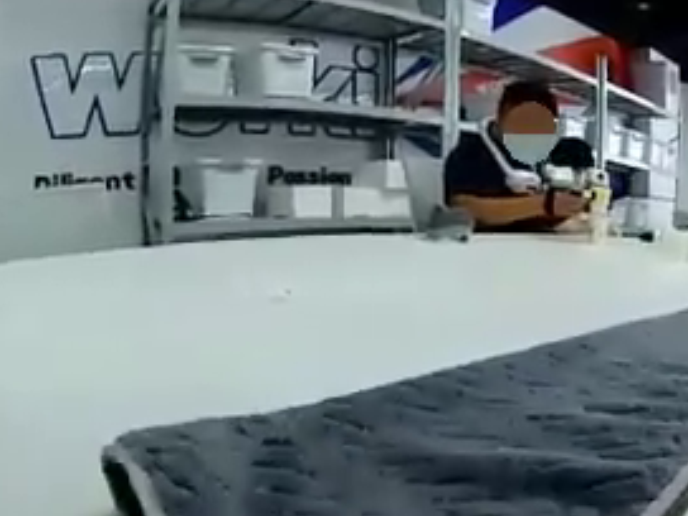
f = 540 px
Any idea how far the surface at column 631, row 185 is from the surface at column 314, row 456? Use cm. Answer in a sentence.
A string stretched from the surface at column 631, row 185 to the surface at column 314, row 456 would measure 528.7 centimetres.
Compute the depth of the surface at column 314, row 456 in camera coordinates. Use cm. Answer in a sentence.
The surface at column 314, row 456 is at a depth of 22.2 centimetres.
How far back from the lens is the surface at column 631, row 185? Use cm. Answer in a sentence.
Along the camera's viewing axis, the surface at column 631, row 185 is 463.7 centimetres out.
